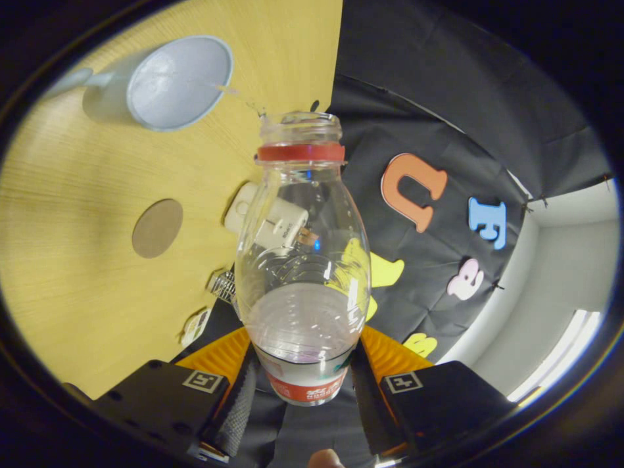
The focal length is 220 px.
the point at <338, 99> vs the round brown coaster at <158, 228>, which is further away the point at <338, 99>
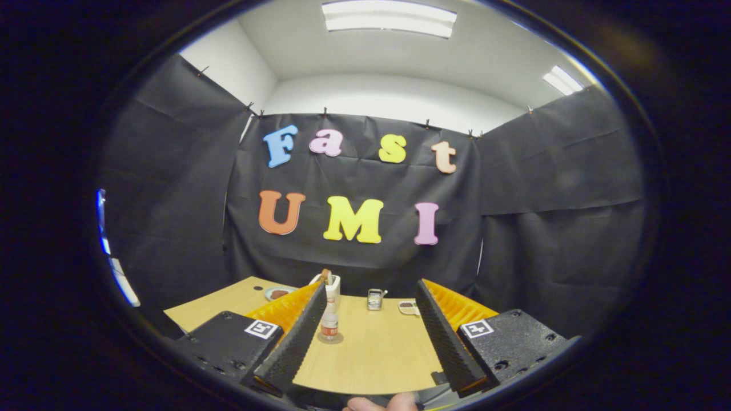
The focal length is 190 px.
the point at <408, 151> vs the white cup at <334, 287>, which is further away the point at <408, 151>
